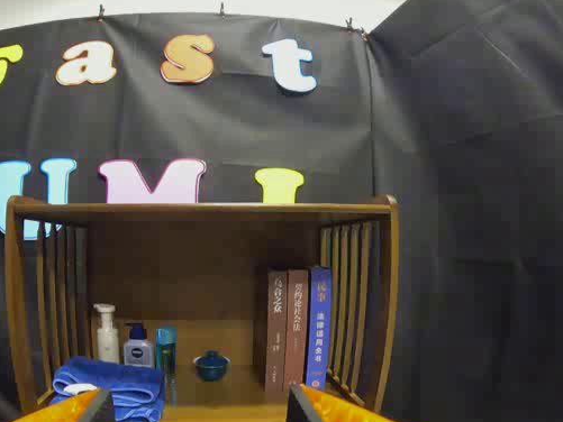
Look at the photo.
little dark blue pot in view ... Yes.
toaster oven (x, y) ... Not visible.
